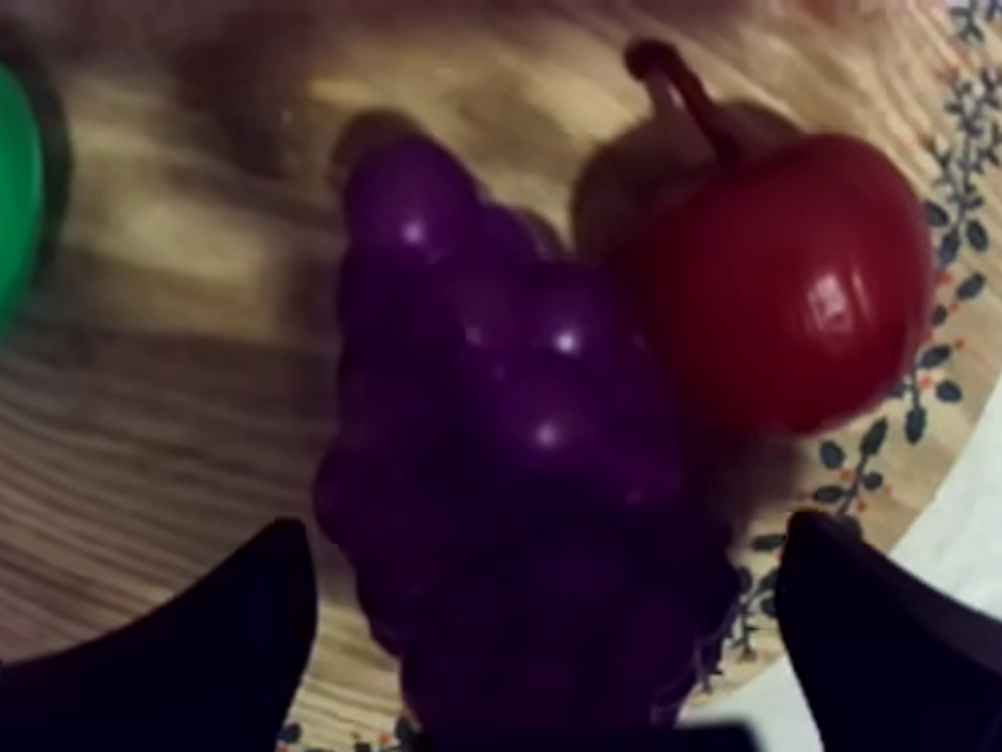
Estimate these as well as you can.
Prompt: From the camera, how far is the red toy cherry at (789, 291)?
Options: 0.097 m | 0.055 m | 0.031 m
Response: 0.097 m

